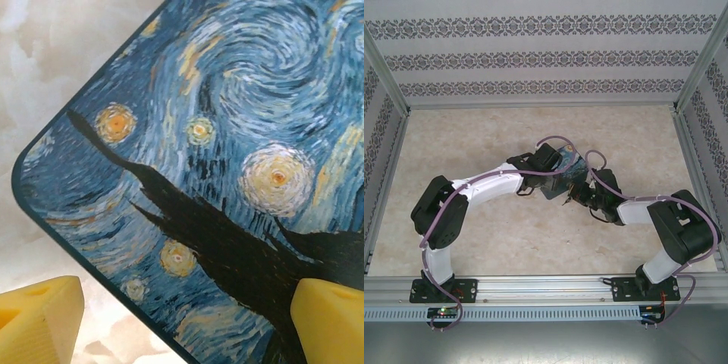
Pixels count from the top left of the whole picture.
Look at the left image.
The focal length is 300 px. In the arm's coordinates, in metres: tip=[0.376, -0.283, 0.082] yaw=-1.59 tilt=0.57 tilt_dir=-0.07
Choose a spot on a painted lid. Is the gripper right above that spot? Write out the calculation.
Painted lid: pixel (254, 152)
Where the gripper would land: (190, 293)
Error right in the image ≈ 0.019 m
Error up in the image ≈ 0.044 m
Image right, in the arm's axes = (cos(yaw), sin(yaw)) = (cos(-1.59), sin(-1.59)) = (-0.019, -1.000)
Image up, in the arm's axes = (-sin(yaw), cos(yaw)) = (1.000, -0.019)
Move = error right × image right + error up × image up = 0.019 × (-0.019, -1.000) + 0.044 × (1.000, -0.019) = (0.044, -0.020) m
Target = tip + move = (0.376, -0.283) + (0.044, -0.020) = (0.420, -0.303) m
Length of the move = √(0.044² + (-0.020)²) = 0.048 m
Lined up (within 0.02 m)? 0.048 ≥ 0.02, so no
